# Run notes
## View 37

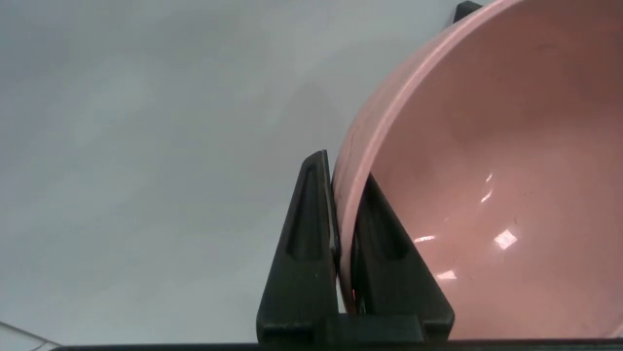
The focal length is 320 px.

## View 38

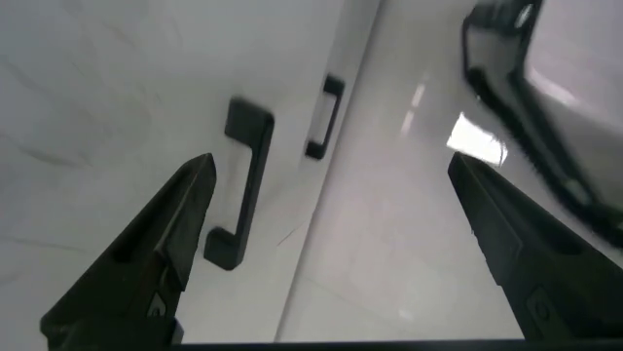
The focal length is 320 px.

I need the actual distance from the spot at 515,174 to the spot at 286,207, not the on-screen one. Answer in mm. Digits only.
378
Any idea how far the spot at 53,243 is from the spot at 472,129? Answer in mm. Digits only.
547
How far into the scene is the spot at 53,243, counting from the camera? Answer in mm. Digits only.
144
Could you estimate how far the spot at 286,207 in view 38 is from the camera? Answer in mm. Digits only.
410
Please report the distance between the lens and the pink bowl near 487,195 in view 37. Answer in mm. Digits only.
145
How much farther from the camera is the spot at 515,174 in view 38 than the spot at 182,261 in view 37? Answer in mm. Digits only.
267
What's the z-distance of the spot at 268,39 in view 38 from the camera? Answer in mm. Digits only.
227
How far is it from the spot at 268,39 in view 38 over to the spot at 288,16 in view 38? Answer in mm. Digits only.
28
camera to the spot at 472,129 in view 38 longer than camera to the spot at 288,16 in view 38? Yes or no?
Yes
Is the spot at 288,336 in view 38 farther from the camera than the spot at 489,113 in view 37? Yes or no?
Yes
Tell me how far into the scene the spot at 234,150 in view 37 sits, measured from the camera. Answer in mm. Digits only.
195
